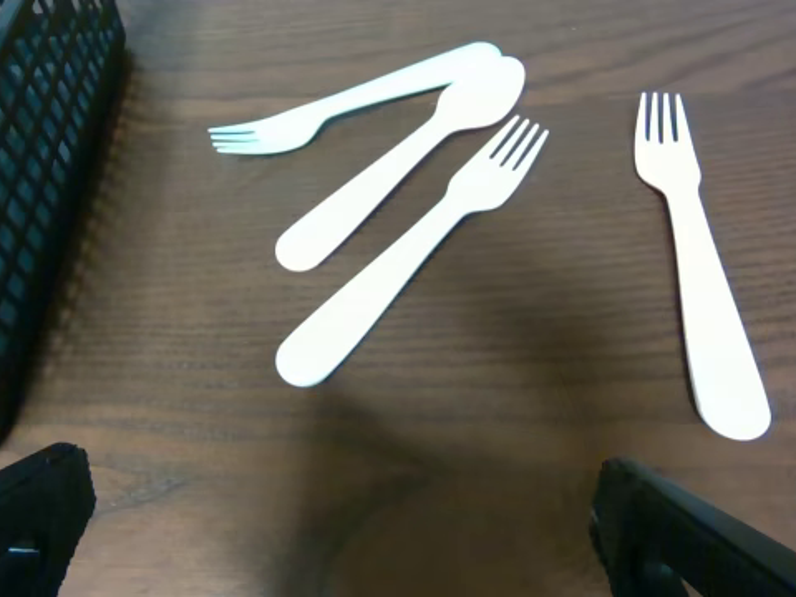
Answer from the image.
[request] Where's the white spoon at (478, 100) relative to the claw, left or right?
[reply] Right.
[request] What's the forward offset of the white utensil at (322, 340) from the fingertips along the tool axis? Round it.
[reply] Approximately 0.12 metres.
[request] How far forward along the tool axis does the white spoon at (478, 100) sit relative to the gripper's fingertips? Round it.
[reply] Approximately 0.22 metres.
[request] Robot, how far up or down in your own frame do you need to shift to line up with the white spoon at (478, 100)? Round it.
[reply] Up 0.05 metres.
